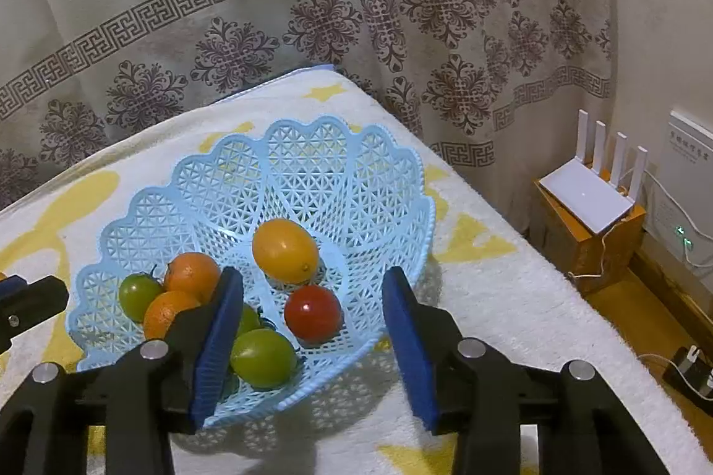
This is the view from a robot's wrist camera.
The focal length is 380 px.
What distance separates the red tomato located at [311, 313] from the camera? ~6.9 in.
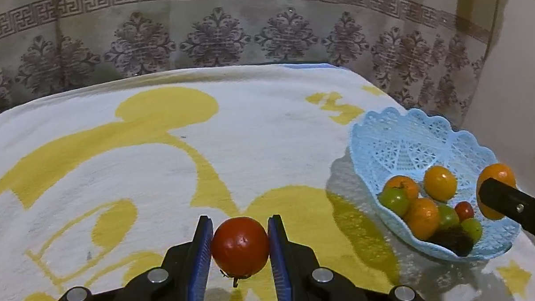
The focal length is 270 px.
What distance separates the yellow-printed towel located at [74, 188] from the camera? ~9.9 in.
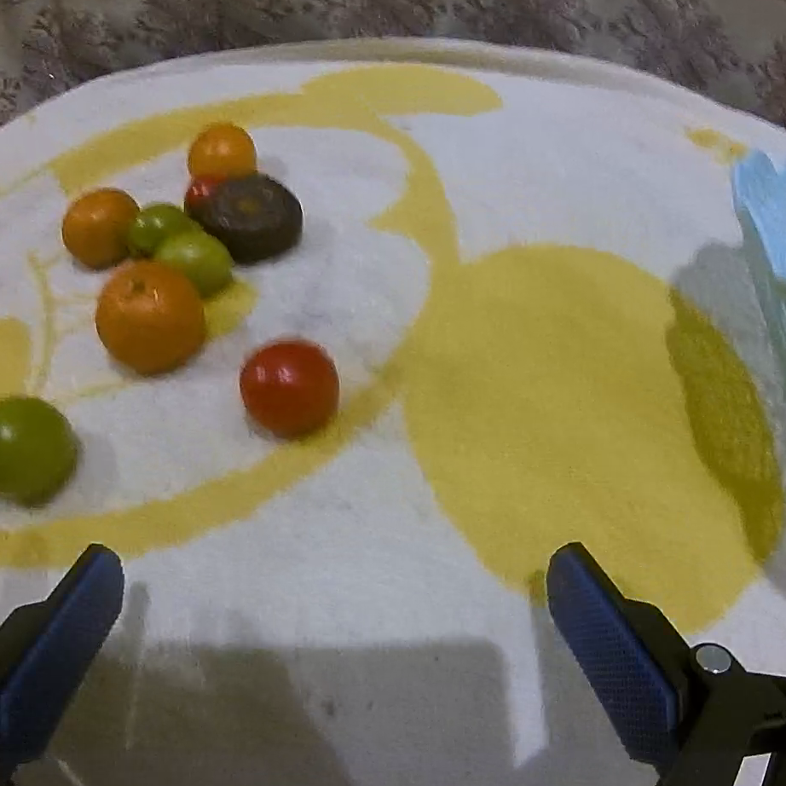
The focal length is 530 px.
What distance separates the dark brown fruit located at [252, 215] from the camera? ~8.1 in.
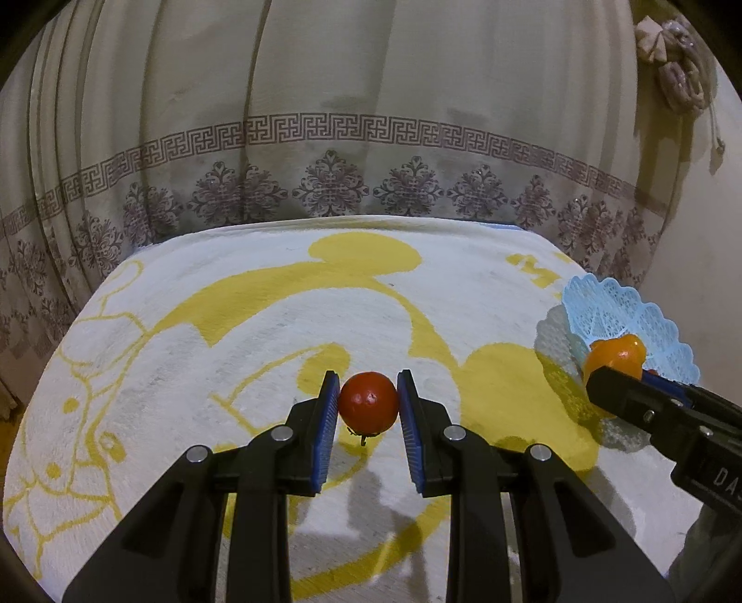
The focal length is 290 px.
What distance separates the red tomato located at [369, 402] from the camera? ~4.4 in.
